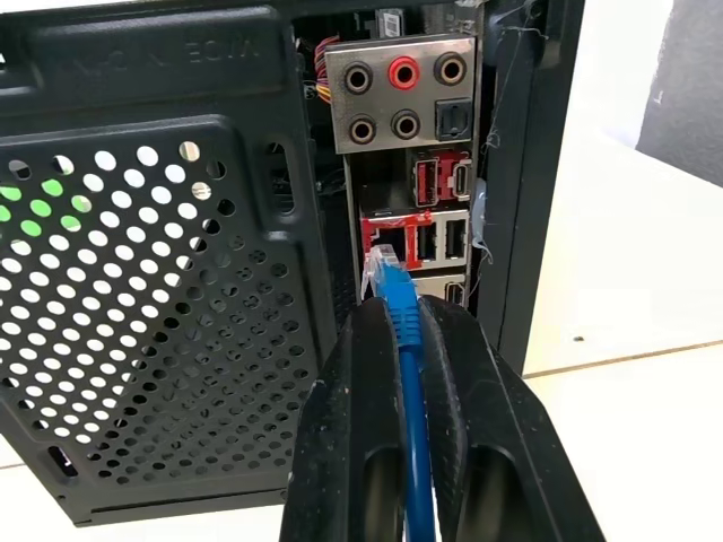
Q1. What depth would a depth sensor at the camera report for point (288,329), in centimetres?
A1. 14.6 cm

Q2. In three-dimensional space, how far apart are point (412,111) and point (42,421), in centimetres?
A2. 16.5 cm

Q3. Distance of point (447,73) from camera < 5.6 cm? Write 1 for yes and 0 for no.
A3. 0

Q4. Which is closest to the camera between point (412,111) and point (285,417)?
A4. point (412,111)

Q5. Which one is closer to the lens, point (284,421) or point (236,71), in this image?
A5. point (236,71)

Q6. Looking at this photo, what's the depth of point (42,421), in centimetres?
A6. 15.8 cm

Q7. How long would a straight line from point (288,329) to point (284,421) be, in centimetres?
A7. 4.2 cm

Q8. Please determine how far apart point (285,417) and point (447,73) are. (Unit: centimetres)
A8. 12.8 cm

